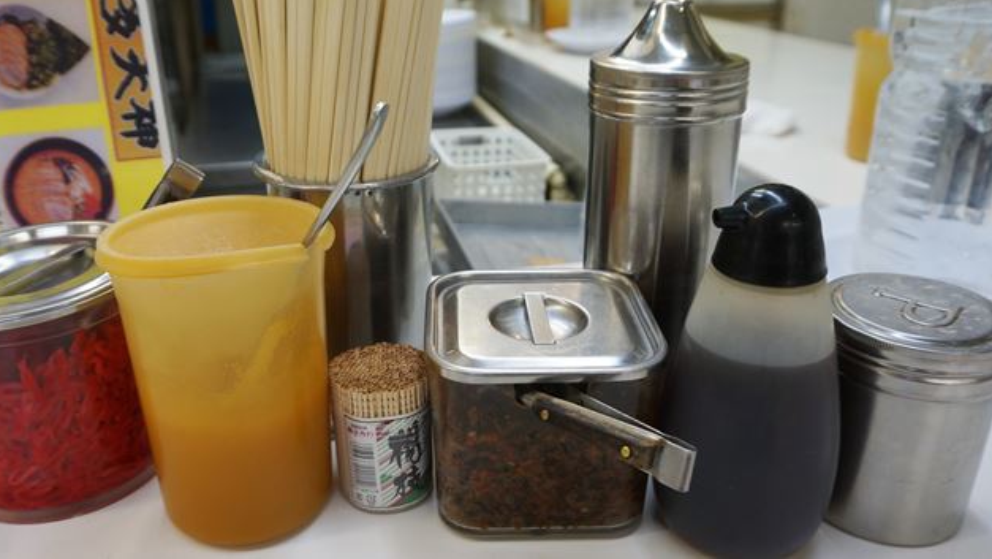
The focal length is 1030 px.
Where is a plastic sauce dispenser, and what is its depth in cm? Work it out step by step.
Position in the image: (758, 384)
Opposite edges: (742, 555), (774, 184)
Size in the image = √((774 − 742)² + (555 − 184)²) = 372 px
Actual size ≈ 16.2 cm
Distance from the camera = focal length × actual size / size in the image = 1030 × 16.2 / 372 = 44.9 cm
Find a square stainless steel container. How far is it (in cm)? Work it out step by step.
Position in the image: (543, 403)
Opposite edges: (511, 273), (578, 532)
Size in the image = √((578 − 511)² + (532 − 273)²) = 268 px
Actual size ≈ 12.3 cm
Distance from the camera = focal length × actual size / size in the image = 1030 × 12.3 / 268 = 47.3 cm
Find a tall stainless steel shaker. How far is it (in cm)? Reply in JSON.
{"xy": [662, 154], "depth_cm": 52.4}
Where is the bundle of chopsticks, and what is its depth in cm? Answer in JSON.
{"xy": [340, 57], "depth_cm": 50.3}
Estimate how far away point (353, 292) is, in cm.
54.9
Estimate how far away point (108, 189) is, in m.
0.65
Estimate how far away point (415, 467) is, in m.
0.50
